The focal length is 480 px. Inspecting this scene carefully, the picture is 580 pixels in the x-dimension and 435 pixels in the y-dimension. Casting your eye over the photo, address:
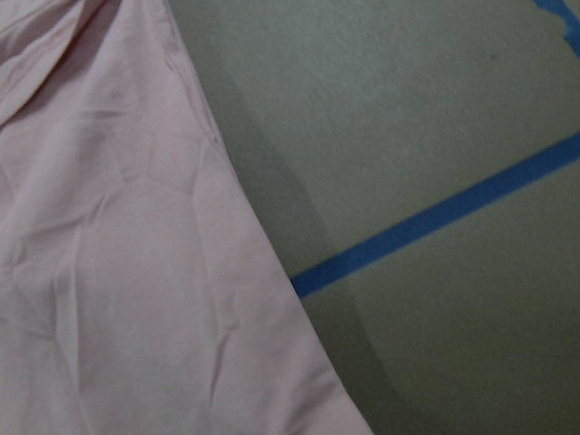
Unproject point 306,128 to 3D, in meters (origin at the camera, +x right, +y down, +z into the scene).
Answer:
(0.008, -0.042, 0.219)

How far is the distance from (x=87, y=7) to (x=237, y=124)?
4.33 inches

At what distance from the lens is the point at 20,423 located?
215 mm

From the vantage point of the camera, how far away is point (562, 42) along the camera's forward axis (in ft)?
0.666

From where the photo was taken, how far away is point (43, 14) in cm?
26.7

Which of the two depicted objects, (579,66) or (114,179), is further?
(114,179)

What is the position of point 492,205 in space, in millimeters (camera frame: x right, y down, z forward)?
(83, -5, 195)

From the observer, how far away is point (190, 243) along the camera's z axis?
214 mm

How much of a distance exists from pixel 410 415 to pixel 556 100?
14.2cm

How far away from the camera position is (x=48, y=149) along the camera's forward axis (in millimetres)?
240

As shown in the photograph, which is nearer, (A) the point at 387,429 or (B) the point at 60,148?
(A) the point at 387,429

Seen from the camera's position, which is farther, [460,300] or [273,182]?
[273,182]

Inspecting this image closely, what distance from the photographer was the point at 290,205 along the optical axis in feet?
0.698

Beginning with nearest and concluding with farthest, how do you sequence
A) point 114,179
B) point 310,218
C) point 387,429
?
point 387,429, point 310,218, point 114,179

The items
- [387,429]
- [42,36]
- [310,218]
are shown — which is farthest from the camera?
[42,36]

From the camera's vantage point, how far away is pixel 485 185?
0.197m

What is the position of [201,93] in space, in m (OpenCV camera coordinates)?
(-0.043, -0.060, 0.229)

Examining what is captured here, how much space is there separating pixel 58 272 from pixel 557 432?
21.8 cm

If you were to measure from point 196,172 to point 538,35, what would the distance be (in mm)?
164

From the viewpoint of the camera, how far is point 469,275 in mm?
190

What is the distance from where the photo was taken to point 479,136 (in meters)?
0.202

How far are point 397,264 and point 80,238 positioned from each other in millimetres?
148

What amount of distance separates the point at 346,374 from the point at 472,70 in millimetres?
142
